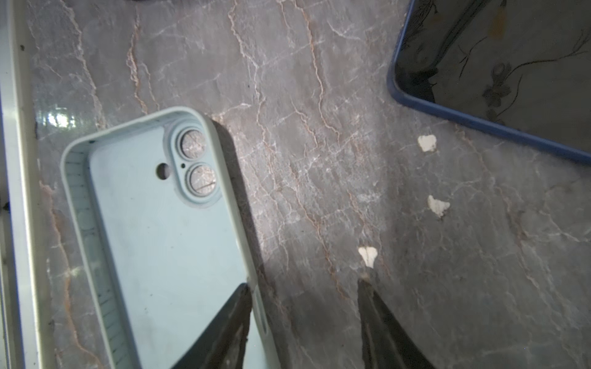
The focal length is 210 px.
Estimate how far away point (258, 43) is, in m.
0.107
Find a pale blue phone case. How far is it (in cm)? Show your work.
Location: (166, 224)
Endpoints: (87, 274), (245, 233)
Apparent size = sqrt((245 - 87)^2 + (274 - 233)^2) = 163 px
True size: about 8.5 cm
Depth = focal length * true size / apparent size = 210 * 8.5 / 163 = 11.0 cm
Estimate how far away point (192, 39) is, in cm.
10.8
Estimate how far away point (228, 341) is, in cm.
6.6
